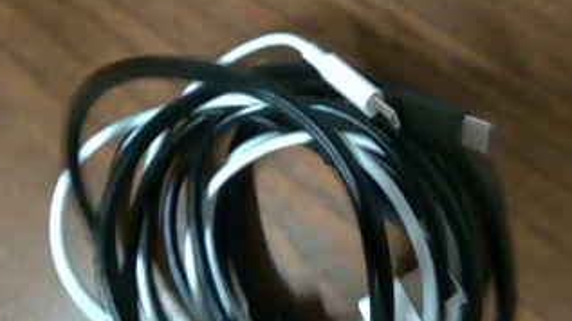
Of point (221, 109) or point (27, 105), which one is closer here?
point (221, 109)

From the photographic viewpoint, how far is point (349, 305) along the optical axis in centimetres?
17.2

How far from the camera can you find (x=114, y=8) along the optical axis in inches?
7.56

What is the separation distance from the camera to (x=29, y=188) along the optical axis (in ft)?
0.640

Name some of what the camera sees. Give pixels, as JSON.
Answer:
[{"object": "cables", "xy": [287, 262]}]

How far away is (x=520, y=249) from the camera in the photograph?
163 millimetres

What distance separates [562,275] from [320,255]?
0.224ft

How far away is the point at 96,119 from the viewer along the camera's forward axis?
0.191 metres

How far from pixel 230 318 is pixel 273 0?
0.313 feet

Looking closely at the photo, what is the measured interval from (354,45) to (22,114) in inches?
4.39

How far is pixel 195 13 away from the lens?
18.6 cm

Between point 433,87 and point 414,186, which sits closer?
point 414,186

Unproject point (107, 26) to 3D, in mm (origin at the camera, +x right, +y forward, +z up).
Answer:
(-57, 192, 43)

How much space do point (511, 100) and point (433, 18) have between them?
32mm

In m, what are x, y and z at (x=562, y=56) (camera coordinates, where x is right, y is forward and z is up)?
(0.076, 0.165, 0.028)

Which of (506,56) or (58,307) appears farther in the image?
(58,307)

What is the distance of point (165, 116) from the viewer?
0.541 feet

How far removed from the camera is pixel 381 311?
0.459 feet
